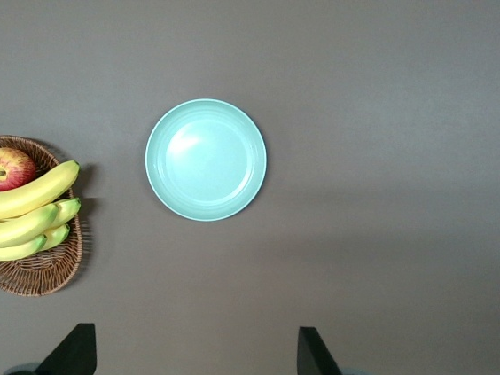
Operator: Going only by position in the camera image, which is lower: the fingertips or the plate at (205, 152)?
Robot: The fingertips.
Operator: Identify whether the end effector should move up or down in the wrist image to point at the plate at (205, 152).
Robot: Up.
